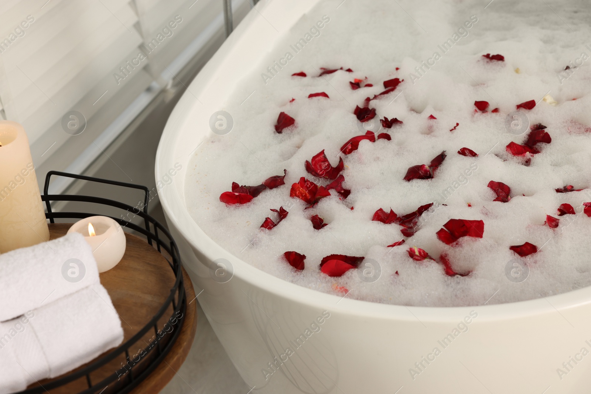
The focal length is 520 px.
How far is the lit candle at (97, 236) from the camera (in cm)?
96.7
